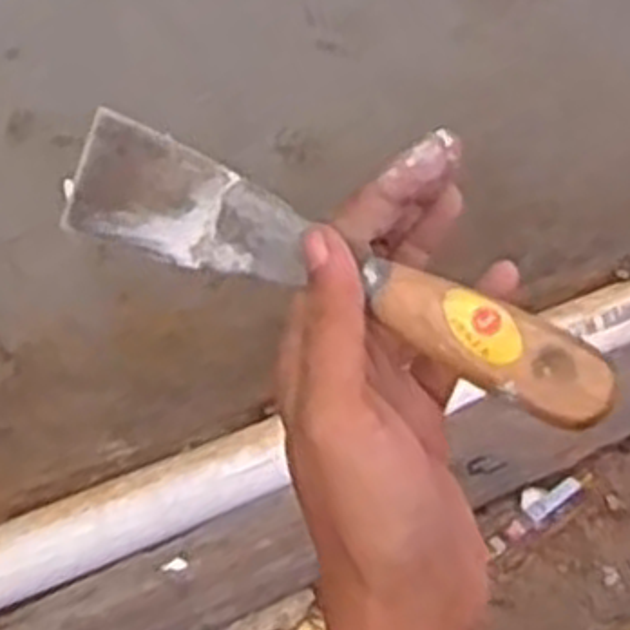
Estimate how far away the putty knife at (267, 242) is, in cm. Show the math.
Edge pixels: (76, 165), (614, 384)
Real size across the line of sight ~ 17.2 cm
Apparent size = sqrt((614 - 76)**2 + (384 - 165)**2) = 581 px
Focal length ~ 1330 px
Depth = focal length * real size / apparent size = 1330 * 17.2 / 581 = 39.4 cm
